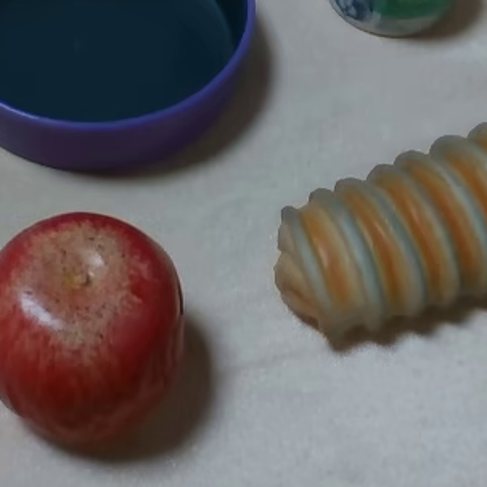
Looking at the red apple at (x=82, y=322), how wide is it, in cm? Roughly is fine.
8 cm.

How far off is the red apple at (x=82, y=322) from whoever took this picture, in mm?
315 mm.

